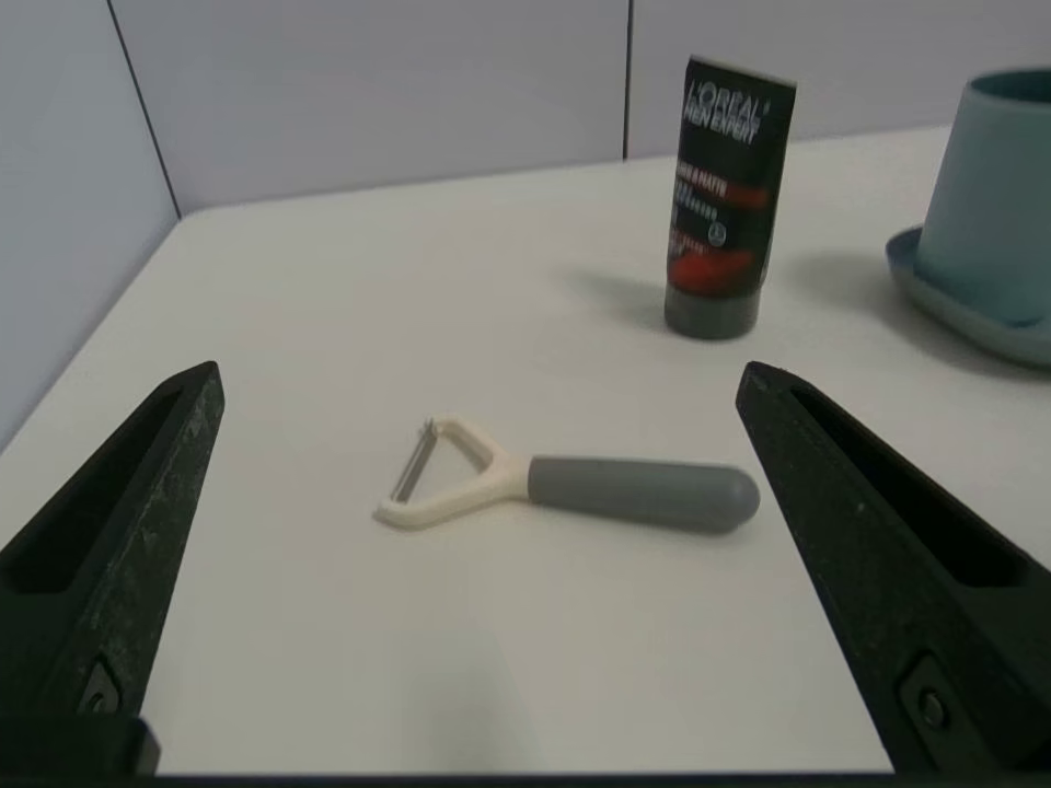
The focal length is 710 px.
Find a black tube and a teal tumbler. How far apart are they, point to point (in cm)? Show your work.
Black tube: at (728, 198), depth ~ 31.8 cm
Teal tumbler: at (1018, 198), depth ~ 30.6 cm
Difference across the image ~ 12.2 cm
Depth difference = 31.8 - 30.6 = 1.2 cm
Straight-line distance = sqrt(difference across the image**2 + depth difference**2) = sqrt(12.2**2 + 1.2**2) = 12.3 cm
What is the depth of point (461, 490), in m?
0.284
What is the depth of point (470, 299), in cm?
43.9
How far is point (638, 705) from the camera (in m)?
0.212
